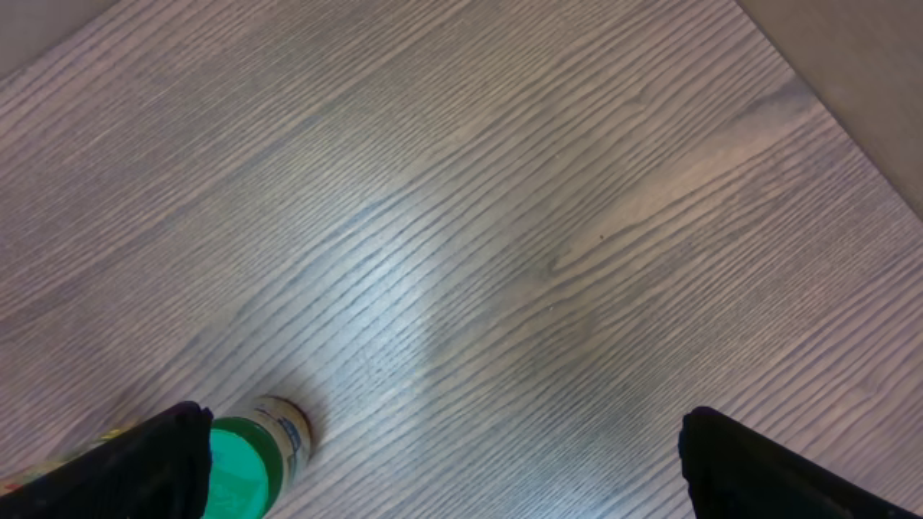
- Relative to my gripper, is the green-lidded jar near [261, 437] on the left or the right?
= left
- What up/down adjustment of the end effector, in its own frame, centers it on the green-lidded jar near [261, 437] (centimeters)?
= down 13.9
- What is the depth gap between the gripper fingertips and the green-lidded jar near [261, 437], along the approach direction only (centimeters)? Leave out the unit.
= 13.3
